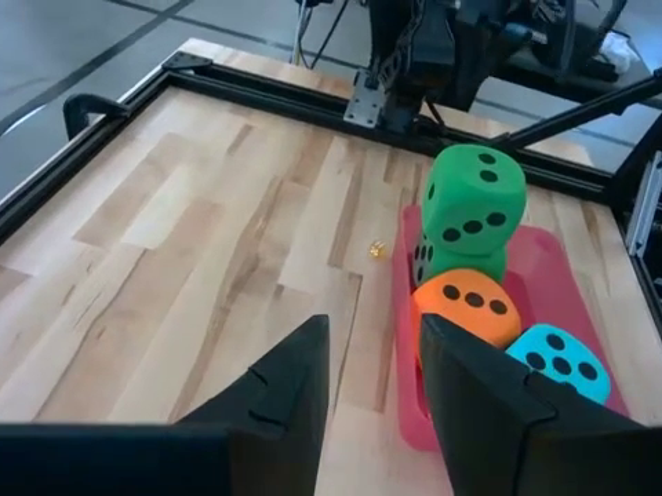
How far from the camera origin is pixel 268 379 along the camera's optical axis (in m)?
0.070

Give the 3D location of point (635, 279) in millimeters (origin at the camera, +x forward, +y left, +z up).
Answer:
(586, -407, -41)

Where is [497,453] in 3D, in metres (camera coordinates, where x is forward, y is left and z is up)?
(0.066, -0.025, -0.031)

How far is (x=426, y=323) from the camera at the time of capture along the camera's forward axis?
10.2cm

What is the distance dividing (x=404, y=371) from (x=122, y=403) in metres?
0.243

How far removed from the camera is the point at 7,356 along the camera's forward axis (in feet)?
1.223

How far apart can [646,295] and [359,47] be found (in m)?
2.756

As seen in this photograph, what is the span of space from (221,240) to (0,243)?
214 millimetres

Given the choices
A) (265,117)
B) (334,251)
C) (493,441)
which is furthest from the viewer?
(265,117)

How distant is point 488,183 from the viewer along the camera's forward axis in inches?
15.01

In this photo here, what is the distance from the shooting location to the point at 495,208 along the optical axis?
384mm

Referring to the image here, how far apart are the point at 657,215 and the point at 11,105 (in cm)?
240.0

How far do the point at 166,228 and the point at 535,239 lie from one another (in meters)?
0.445

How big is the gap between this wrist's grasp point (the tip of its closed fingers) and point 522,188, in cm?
32.7

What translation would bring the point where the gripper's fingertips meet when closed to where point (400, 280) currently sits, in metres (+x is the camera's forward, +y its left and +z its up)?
(0.363, -0.062, -0.014)

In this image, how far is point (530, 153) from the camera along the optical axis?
2.350 feet

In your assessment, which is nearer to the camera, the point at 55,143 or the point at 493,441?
the point at 493,441

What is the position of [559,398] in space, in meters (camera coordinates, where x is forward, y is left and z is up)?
(0.063, -0.033, -0.022)

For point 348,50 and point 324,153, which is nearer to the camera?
point 324,153

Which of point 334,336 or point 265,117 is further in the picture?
point 265,117

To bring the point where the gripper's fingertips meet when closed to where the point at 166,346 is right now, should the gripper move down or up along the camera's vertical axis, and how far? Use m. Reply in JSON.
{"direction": "down", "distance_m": 0.069}

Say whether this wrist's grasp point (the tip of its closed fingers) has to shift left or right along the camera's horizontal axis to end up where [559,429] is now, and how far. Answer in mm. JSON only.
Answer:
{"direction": "right", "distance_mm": 17}

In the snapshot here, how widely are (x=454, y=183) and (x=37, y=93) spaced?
7.717ft

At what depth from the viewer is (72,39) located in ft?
8.148

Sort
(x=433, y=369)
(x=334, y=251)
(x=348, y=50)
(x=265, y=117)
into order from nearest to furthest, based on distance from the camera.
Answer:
(x=433, y=369) → (x=334, y=251) → (x=265, y=117) → (x=348, y=50)

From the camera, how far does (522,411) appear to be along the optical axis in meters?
0.061

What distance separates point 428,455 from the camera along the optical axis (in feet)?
1.236
